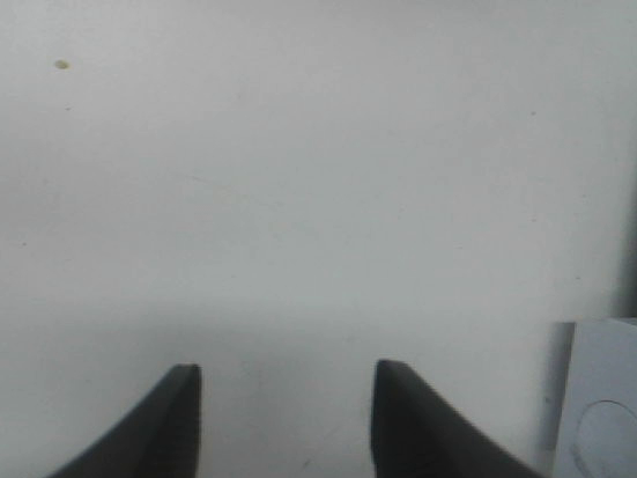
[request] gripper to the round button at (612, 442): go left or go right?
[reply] Right.
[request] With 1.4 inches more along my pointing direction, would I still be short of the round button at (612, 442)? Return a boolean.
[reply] True
